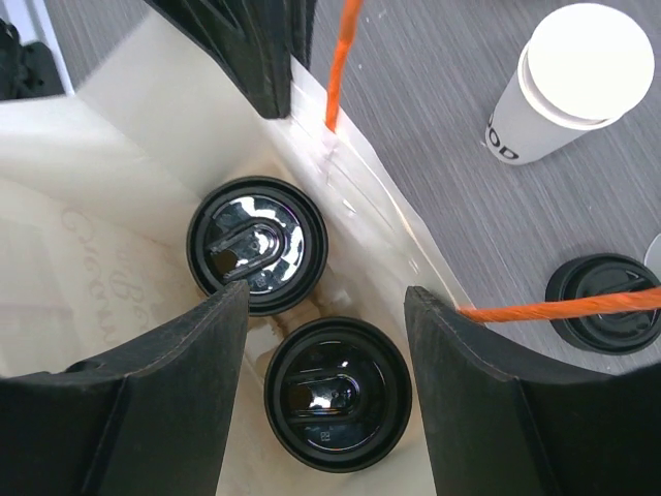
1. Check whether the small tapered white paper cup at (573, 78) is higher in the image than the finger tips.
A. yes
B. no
A
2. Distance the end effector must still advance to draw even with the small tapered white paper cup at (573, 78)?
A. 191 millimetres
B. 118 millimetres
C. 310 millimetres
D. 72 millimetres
A
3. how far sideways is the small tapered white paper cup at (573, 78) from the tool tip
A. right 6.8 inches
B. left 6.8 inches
A
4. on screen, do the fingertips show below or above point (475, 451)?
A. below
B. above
B
